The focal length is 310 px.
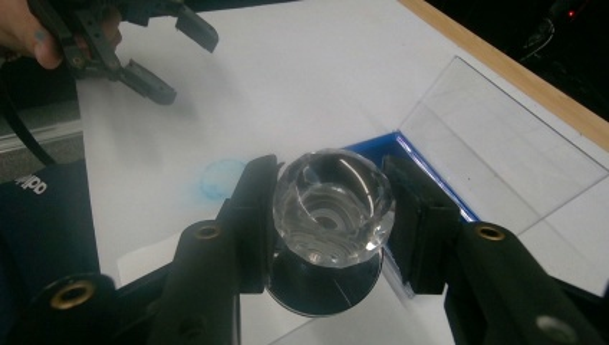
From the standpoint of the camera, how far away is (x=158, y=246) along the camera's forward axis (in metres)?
0.227

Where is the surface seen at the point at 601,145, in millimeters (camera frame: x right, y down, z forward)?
(363, -32, 379)

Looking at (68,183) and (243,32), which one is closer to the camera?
(68,183)

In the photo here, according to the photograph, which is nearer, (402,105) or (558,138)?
(558,138)

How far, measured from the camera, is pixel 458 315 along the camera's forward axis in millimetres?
68

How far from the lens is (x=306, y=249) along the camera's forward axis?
0.082 metres

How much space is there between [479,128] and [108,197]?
0.311m

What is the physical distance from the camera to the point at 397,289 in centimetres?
22.6

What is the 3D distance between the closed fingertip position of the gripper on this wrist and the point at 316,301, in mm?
37

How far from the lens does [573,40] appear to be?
5.176 ft

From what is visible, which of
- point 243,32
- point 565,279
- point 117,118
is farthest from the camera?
point 243,32

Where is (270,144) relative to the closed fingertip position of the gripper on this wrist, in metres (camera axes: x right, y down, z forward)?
(-0.041, -0.033, 0.190)

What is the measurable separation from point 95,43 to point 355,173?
0.239 metres

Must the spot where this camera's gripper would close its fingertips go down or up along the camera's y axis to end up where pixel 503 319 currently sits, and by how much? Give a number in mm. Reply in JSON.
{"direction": "down", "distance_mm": 18}

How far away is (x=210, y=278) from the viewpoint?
0.190 feet

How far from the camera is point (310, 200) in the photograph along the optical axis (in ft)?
0.290

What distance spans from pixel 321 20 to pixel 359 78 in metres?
0.146

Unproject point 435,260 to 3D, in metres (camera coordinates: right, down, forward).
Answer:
(0.033, 0.022, 0.078)

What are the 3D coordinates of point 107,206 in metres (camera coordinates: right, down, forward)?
(-0.154, 0.027, 0.243)

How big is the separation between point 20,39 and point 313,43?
1.001 ft

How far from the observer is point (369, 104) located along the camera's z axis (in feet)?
1.170

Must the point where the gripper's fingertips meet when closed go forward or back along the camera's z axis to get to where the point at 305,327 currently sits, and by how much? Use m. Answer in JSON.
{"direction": "forward", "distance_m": 0.091}

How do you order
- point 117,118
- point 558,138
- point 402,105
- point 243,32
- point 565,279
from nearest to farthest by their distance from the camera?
point 558,138 < point 565,279 < point 117,118 < point 402,105 < point 243,32

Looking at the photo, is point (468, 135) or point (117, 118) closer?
point (468, 135)

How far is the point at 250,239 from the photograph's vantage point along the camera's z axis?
77mm

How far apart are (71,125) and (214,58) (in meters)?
1.071

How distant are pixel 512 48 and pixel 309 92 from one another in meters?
1.705
